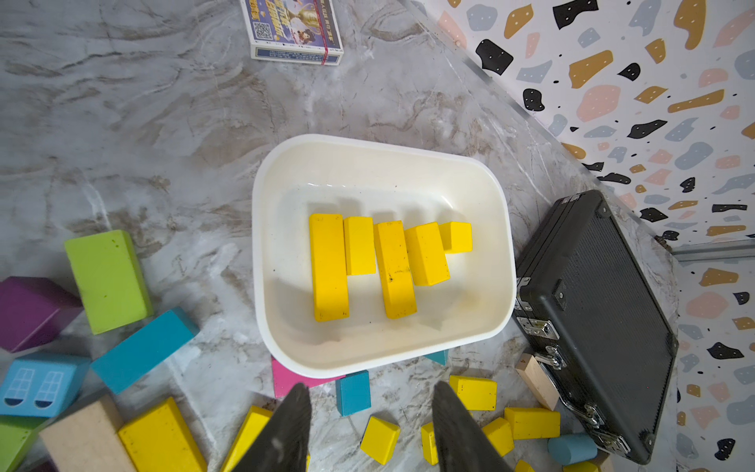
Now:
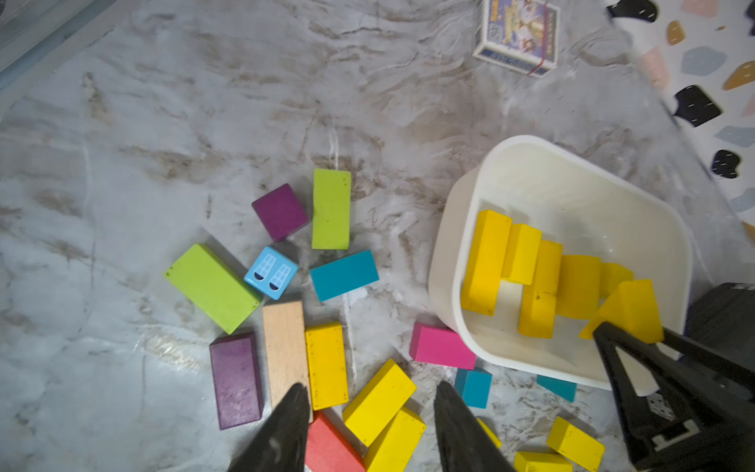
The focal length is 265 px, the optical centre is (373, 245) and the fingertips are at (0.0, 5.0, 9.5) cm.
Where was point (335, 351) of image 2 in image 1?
[168, 435]
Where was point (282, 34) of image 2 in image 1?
out of view
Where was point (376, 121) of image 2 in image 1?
[148, 159]
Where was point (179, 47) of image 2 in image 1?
out of view
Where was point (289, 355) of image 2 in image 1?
[101, 468]
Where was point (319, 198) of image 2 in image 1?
[83, 273]
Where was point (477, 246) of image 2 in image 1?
[311, 255]
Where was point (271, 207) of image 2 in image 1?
out of view
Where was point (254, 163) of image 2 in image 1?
out of view
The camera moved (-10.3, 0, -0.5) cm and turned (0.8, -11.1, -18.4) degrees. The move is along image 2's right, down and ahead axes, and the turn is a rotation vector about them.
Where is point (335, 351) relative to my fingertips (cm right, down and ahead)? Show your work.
Match in image 1: (168, 435)
Lens distortion: small
With the camera's turn undone = (168, 435) rotated by (-0.8, 11.1, 18.4) degrees = (197, 357)
Disparity in x = 197 - 335 = -138 px
Pixels from centre = 197 - 373 = -176 px
Depth = (focal length * move right - pixels from centre * move ahead) / disparity = (265 * (-10.3) - (-176) * (-0.5)) / (-138) = (-2729.5 - 88) / (-138) = -2817.5 / (-138) = 20.4 cm
Right of the camera ≈ -2.9 cm
Down from the camera ≈ 7.6 cm
Offset = (right, down, depth) - fingertips = (-2.9, 7.6, 20.4) - (0.0, 5.0, 9.5) = (-2.9, 2.6, 10.9) cm
Would the fingertips close on that exact spot? no
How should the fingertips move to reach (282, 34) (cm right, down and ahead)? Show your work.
Match in image 1: out of view, so can't triangulate
Estimated depth ≈ 21.3 cm
Right of the camera ≈ -7.3 cm
Down from the camera ≈ -15.9 cm
Offset = (right, down, depth) - fingertips = (-7.3, -15.9, 21.3) - (0.0, 5.0, 9.5) = (-7.3, -20.9, 11.8) cm
Would the fingertips close on that exact spot? no
